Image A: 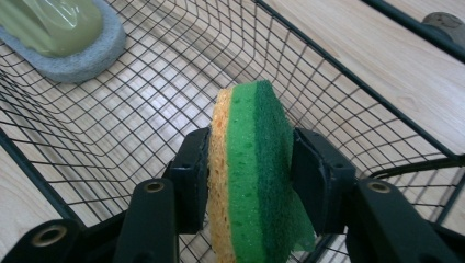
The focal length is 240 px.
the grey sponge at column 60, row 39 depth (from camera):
7 inches
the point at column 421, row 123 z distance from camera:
8 inches
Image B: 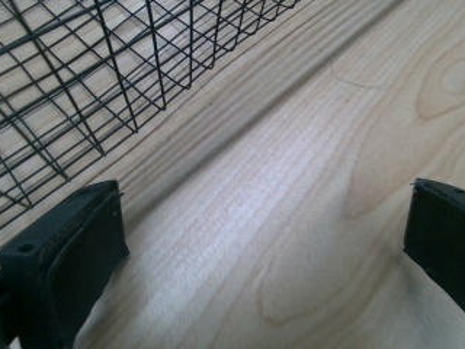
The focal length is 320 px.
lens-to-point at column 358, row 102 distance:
5 inches
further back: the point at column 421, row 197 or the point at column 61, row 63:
the point at column 61, row 63
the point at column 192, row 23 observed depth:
6 inches
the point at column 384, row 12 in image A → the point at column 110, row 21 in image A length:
8 inches
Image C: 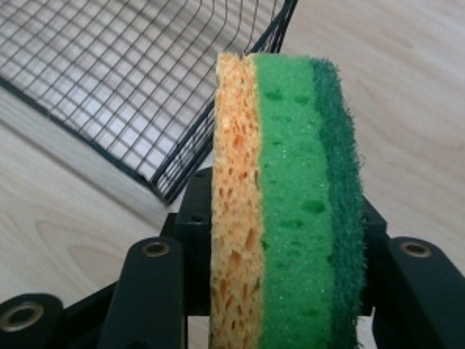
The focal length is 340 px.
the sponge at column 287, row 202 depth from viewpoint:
3 inches
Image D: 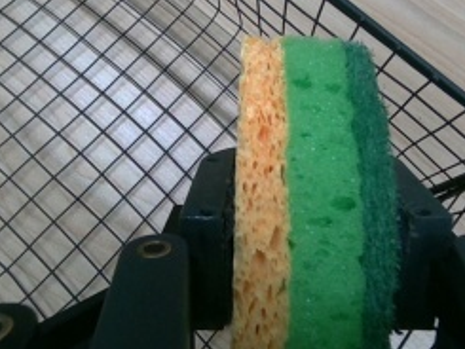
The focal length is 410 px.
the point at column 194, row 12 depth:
8 inches
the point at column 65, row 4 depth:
8 inches
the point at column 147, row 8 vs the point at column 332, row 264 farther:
the point at column 147, row 8
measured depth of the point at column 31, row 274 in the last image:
6 inches
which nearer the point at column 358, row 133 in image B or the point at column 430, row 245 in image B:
the point at column 430, row 245 in image B
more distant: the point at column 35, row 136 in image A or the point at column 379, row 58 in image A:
the point at column 379, row 58 in image A
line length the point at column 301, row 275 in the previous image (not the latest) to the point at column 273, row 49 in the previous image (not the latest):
9 inches
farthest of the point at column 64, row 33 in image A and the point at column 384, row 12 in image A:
the point at column 64, row 33 in image A
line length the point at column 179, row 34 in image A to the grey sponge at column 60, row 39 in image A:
4 inches
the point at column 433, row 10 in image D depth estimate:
8 inches
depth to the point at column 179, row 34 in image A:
9 inches
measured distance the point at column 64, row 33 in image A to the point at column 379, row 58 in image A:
11 inches
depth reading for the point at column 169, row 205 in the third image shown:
9 inches
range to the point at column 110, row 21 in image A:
8 inches
